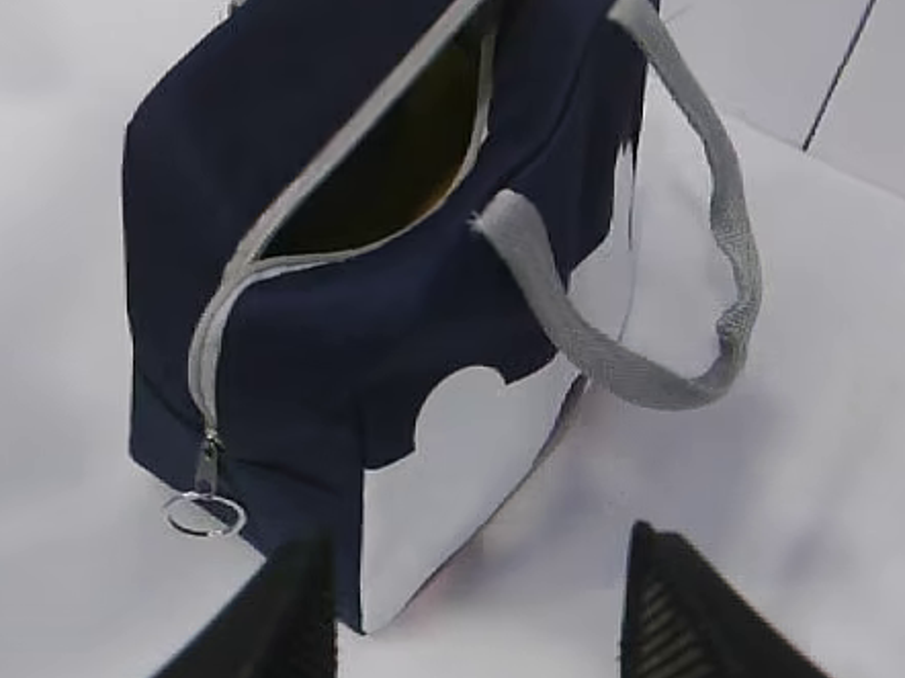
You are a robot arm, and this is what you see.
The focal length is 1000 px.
**Question:** Follow the gripper's pointing line: does it get within 10 mm of the bag seen at x=381, y=175?
**Answer:** No

**Question:** what's the forward distance to the bag seen at x=381, y=175 from the fingertips along the gripper's axis
**Answer:** 256 mm

